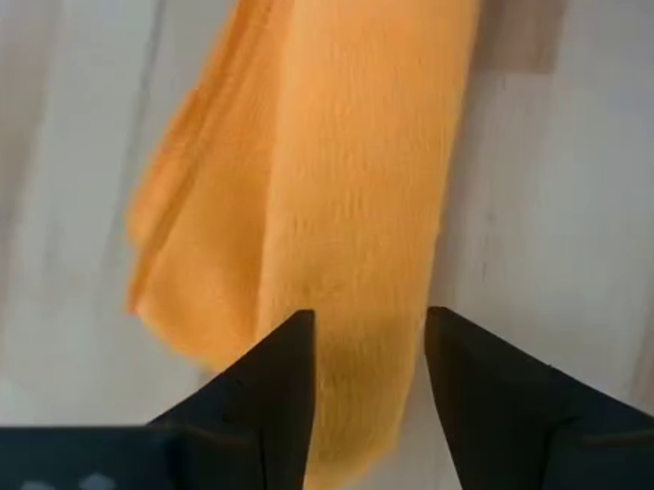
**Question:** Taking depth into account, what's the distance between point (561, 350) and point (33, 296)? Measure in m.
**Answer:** 0.186 metres

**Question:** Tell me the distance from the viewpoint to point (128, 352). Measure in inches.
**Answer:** 6.8 inches

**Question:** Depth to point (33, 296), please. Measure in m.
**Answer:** 0.187 metres

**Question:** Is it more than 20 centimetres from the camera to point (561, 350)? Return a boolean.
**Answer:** false

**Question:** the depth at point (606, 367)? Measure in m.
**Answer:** 0.131 metres

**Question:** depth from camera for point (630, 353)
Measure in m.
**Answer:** 0.130 metres

